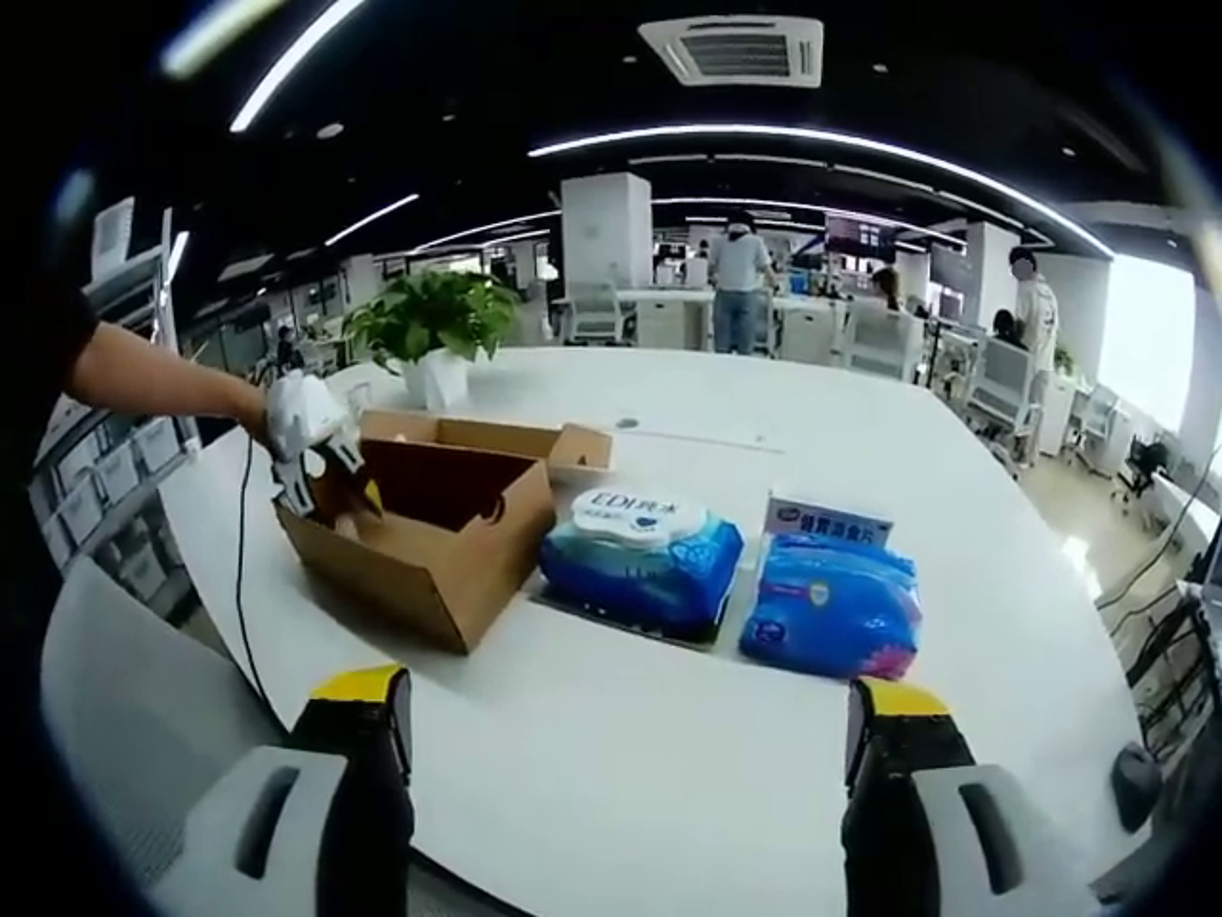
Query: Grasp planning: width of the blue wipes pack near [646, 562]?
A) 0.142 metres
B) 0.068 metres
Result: A) 0.142 metres
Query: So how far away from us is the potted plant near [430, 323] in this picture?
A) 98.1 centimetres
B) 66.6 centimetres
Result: B) 66.6 centimetres
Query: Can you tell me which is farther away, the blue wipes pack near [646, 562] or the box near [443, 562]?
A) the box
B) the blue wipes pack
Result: B) the blue wipes pack
